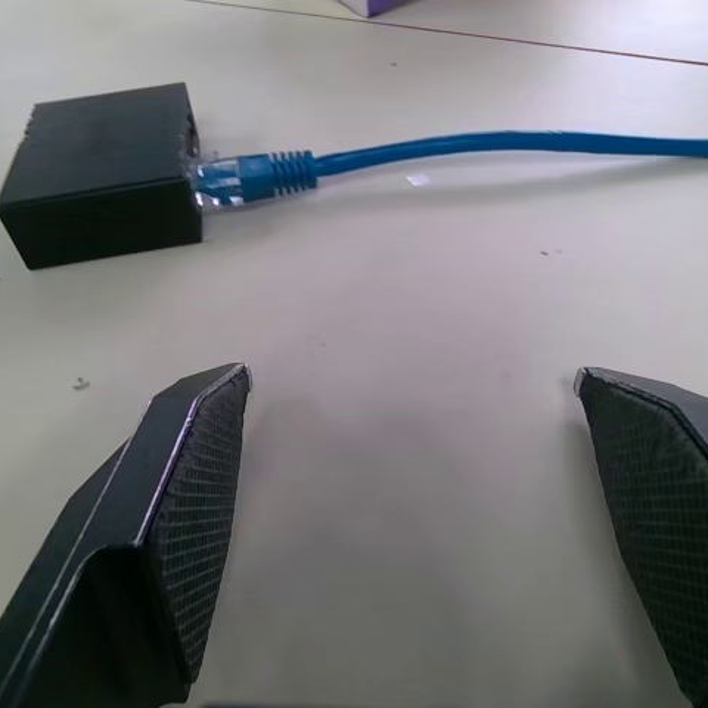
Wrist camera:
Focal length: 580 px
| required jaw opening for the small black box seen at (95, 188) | 4 cm |
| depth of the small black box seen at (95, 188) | 13 cm |
